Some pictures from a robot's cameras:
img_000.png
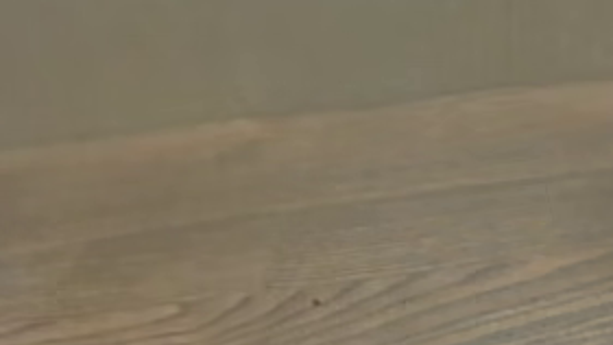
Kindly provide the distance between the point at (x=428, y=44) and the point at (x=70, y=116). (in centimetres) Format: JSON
{"value_cm": 30.8}

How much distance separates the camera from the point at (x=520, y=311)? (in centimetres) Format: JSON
{"value_cm": 35.4}

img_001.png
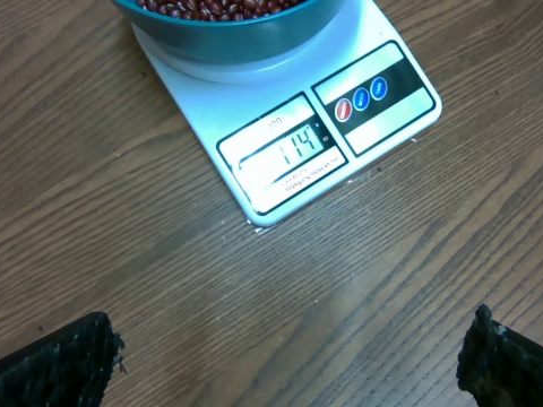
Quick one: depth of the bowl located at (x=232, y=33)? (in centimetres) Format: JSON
{"value_cm": 16.6}

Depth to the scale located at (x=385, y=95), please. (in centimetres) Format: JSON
{"value_cm": 23.8}

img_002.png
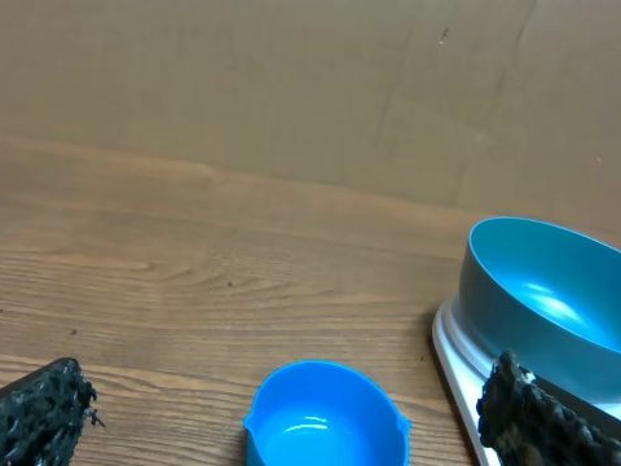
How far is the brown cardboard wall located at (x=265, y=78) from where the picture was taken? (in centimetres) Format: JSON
{"value_cm": 54.6}

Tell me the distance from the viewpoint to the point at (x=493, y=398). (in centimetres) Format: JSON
{"value_cm": 9.9}

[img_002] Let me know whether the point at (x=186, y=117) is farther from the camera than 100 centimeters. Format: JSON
{"value": false}

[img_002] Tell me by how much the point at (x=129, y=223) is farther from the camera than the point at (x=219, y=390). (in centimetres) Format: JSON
{"value_cm": 14.7}

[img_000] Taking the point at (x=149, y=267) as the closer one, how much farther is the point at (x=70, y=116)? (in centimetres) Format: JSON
{"value_cm": 18.6}

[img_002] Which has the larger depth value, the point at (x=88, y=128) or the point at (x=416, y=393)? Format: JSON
{"value": "point at (x=88, y=128)"}

